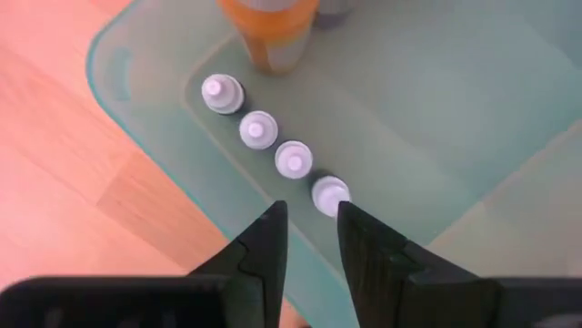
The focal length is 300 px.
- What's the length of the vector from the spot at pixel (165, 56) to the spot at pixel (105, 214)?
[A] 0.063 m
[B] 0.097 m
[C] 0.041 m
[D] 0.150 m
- B
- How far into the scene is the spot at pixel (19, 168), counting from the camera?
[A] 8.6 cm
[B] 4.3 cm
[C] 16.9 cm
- C
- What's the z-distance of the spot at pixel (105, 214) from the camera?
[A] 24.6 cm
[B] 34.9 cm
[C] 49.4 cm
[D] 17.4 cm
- D
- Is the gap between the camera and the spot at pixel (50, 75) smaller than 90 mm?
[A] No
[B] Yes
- A
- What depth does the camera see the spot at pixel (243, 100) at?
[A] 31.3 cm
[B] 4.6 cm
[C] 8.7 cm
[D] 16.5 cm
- D
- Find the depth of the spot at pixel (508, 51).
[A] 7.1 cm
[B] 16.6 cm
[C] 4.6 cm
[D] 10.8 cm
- B
